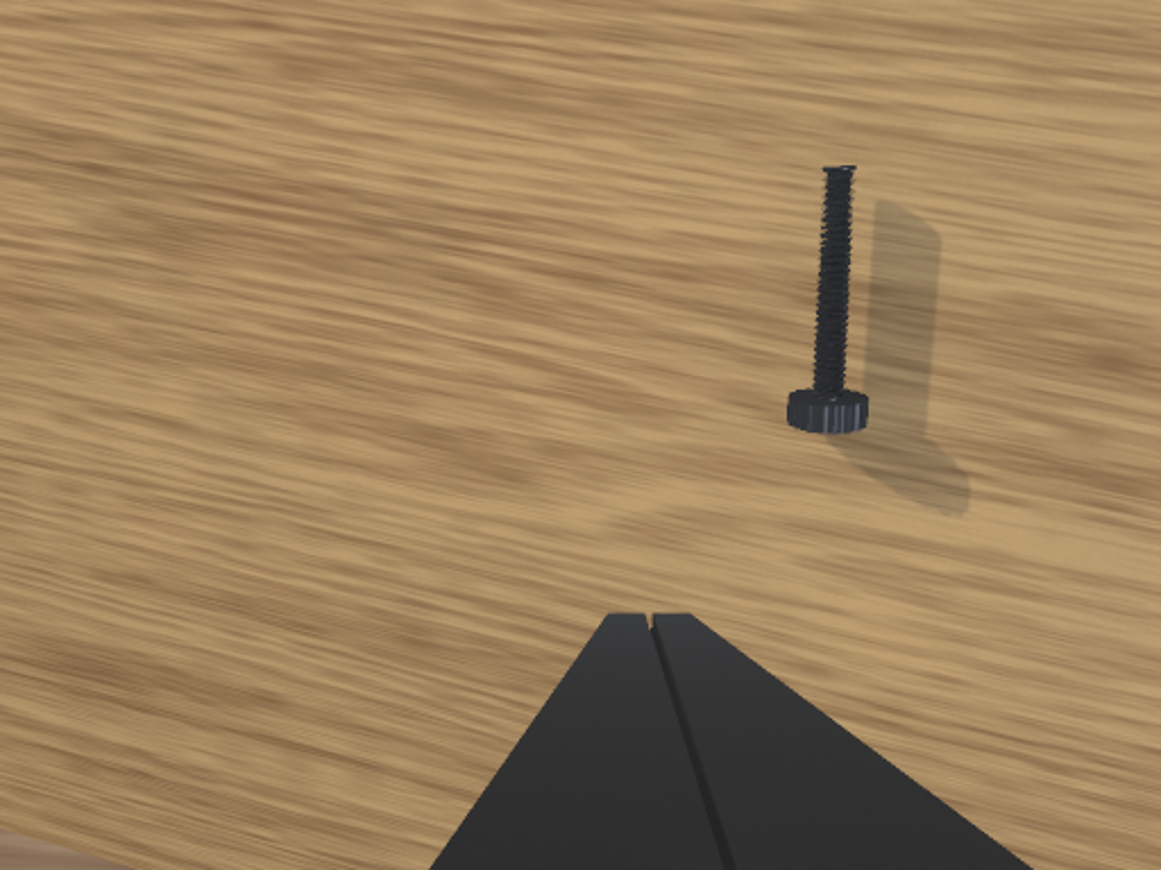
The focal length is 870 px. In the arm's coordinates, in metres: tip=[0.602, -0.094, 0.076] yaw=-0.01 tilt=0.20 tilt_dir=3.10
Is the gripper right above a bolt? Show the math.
Bolt: pixel (828, 393)
Where the gripper would land: (677, 501)
Gap right in the image: about 0.022 m
Gap up in the image: about 0.022 m
Image right, in the arm's axes = (cos(yaw), sin(yaw)) = (cos(-0.01), sin(-0.01)) = (1.000, -0.010)
Image up, in the arm's axes = (-sin(yaw), cos(yaw)) = (0.010, 1.000)
Move = gap right * image right + gap up * image up = 0.022 * (1.000, -0.010) + 0.022 * (0.010, 1.000) = (0.022, 0.022) m
New position = tip + move = (0.602, -0.094) + (0.022, 0.022) = (0.624, -0.072) m
Length of the move = sqrt(0.022^2 + 0.022^2) = 0.031 m
Lined up (within 0.02 m)? 0.031 >= 0.02, so no
